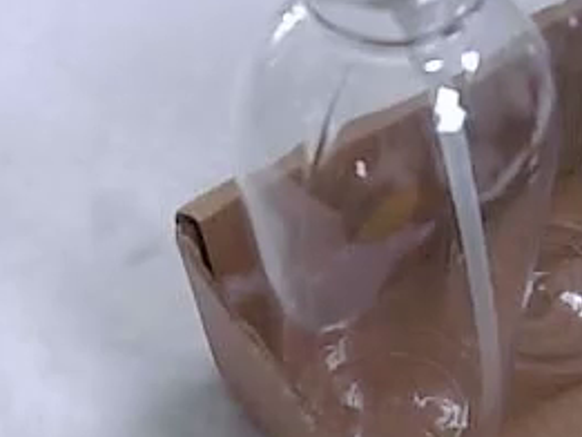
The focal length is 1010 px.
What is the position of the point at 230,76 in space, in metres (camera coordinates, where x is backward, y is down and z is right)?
(-0.217, -0.029, -0.013)

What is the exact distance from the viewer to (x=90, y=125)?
210 millimetres

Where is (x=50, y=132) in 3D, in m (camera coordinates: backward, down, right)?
(-0.209, -0.017, -0.049)

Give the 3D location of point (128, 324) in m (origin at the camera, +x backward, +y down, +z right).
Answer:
(-0.186, 0.020, -0.030)

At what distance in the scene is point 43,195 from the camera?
0.20 meters

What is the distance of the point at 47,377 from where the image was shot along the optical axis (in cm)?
18.0

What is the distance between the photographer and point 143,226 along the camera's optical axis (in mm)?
197

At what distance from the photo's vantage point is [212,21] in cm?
22.5

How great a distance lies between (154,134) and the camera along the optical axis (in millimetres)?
209

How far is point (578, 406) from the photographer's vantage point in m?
0.18

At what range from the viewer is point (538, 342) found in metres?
0.18

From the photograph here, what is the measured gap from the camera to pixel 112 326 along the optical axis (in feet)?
0.61
